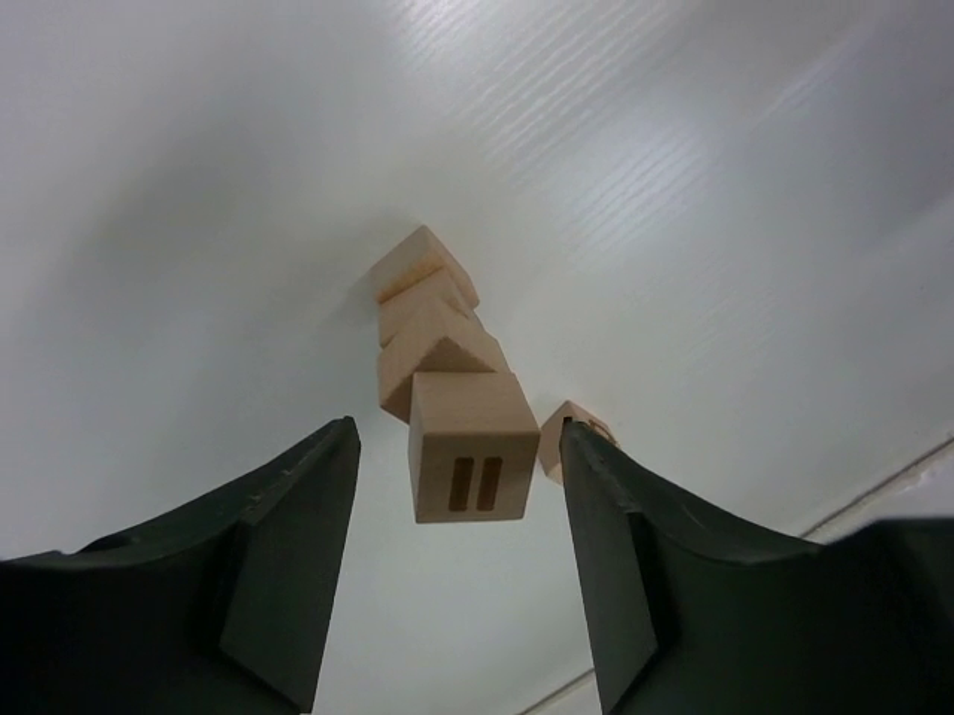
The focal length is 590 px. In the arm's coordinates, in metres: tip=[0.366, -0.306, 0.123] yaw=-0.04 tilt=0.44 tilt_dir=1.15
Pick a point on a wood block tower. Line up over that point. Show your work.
Wood block tower: at (449, 383)
Where the gripper would land: (456, 430)
Gap right in the picture ≈ 0.000 m
Gap up in the picture ≈ 0.007 m
Picture right, in the arm's axes = (cos(yaw), sin(yaw)) = (cos(-0.04), sin(-0.04)) = (0.999, -0.040)
Picture up, in the arm's axes = (-sin(yaw), cos(yaw)) = (0.040, 0.999)
Move = gap right × picture right + gap up × picture up = 0.000 × (0.999, -0.040) + 0.007 × (0.040, 0.999) = (0.000, 0.007) m
New position = tip + move = (0.366, -0.306) + (0.000, 0.007) = (0.366, -0.299) m
Distance to move = √(0.000² + 0.007²) = 0.007 m
Already lined up (within 0.02 m)? 0.007 < 0.02, so yes
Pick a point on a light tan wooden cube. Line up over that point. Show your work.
Light tan wooden cube: at (547, 461)
Where the gripper would land: (456, 430)
Gap right in the picture ≈ 0.057 m
Gap up in the picture ≈ -0.090 m
Picture right, in the arm's axes = (cos(yaw), sin(yaw)) = (cos(-0.04), sin(-0.04)) = (0.999, -0.040)
Picture up, in the arm's axes = (-sin(yaw), cos(yaw)) = (0.040, 0.999)
Move = gap right × picture right + gap up × picture up = 0.057 × (0.999, -0.040) + (-0.090) × (0.040, 0.999) = (0.053, -0.092) m
New position = tip + move = (0.366, -0.306) + (0.053, -0.092) = (0.419, -0.398) m
Distance to move = √(0.053² + (-0.092)²) = 0.106 m
Already lined up (within 0.02 m)? 0.106 ≥ 0.02, so no
